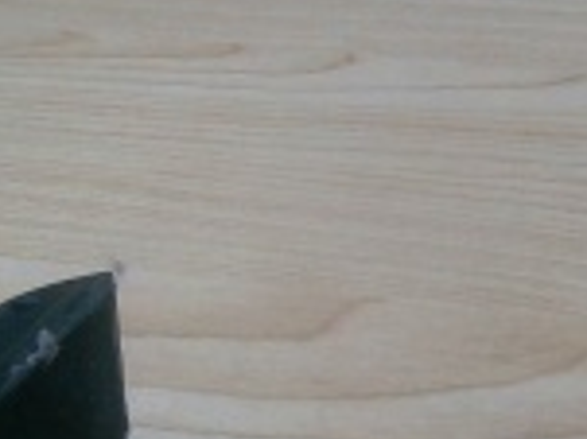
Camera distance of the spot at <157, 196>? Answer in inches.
7.9 inches
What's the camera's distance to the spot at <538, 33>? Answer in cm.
25.8 centimeters
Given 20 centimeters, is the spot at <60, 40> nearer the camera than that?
no
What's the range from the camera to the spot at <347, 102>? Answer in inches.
9.0 inches
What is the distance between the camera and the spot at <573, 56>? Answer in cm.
24.7 centimeters
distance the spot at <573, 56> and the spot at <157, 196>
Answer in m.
0.130 meters
